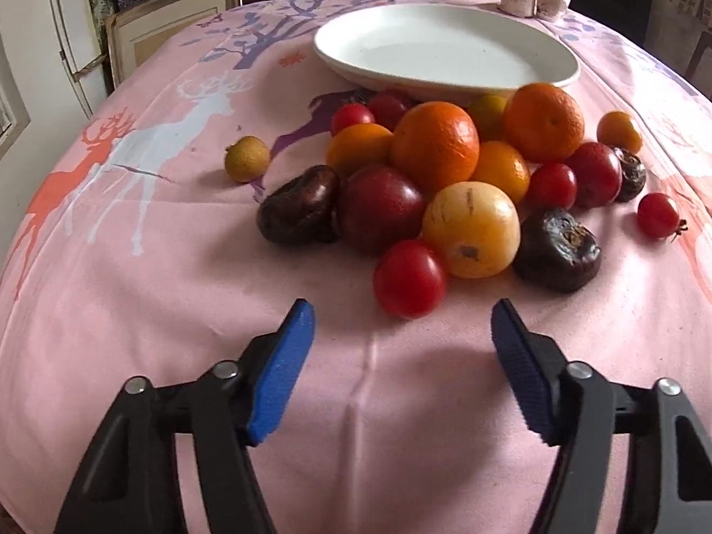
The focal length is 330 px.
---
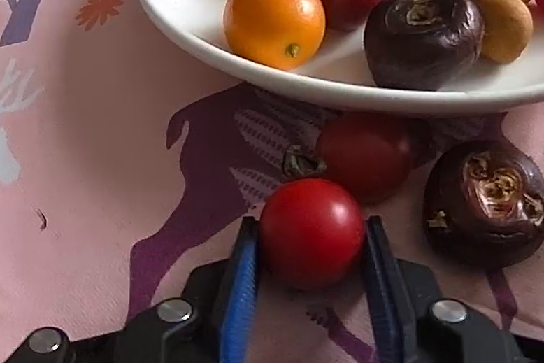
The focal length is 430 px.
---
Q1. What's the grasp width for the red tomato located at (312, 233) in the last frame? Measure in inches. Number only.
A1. 1

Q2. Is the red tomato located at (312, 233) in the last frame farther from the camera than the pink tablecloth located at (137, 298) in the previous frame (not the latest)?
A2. Nope

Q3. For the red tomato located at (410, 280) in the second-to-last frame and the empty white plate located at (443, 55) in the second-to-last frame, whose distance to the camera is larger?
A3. empty white plate

